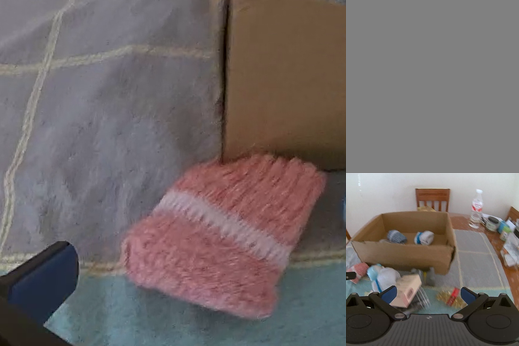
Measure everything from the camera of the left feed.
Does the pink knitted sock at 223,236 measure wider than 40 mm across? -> yep
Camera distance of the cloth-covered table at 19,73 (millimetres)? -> I'd estimate 283 mm.
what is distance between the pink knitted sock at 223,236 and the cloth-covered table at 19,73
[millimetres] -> I'd say 196 mm.
